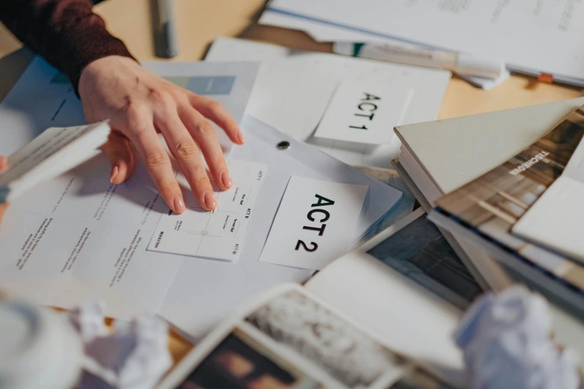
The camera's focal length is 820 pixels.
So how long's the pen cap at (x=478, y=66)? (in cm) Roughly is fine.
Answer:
4
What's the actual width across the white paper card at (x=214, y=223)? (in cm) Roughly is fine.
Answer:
7
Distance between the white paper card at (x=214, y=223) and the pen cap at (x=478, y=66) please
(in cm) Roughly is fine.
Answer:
29
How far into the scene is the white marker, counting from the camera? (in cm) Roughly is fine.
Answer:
75
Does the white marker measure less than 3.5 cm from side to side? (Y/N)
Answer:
Y
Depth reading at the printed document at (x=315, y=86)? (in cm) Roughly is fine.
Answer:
74
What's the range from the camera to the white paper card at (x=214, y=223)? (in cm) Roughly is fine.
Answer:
62
